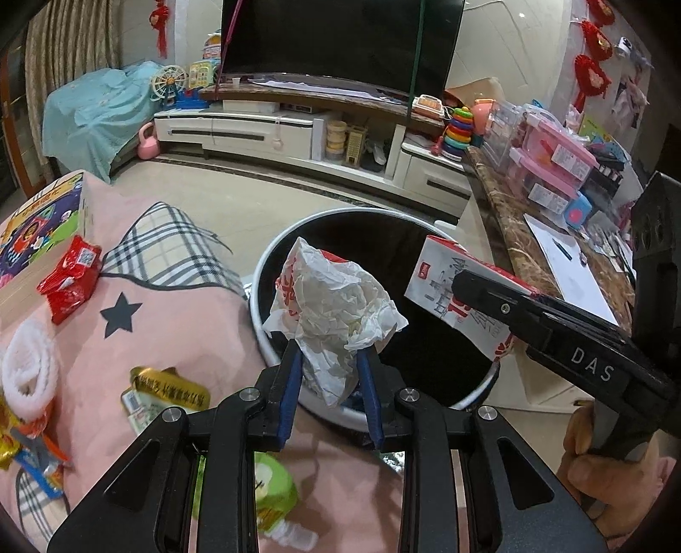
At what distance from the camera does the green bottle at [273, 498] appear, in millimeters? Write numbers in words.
ninety-three millimetres
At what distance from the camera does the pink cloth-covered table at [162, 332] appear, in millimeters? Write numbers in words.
one hundred seventy millimetres
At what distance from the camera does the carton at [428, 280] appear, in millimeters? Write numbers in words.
one hundred sixty-six millimetres
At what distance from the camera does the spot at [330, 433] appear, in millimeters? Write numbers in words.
one hundred forty-one millimetres
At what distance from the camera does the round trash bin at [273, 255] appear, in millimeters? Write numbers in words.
two hundred one millimetres
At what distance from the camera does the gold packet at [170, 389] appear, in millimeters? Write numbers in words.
one hundred seventeen millimetres
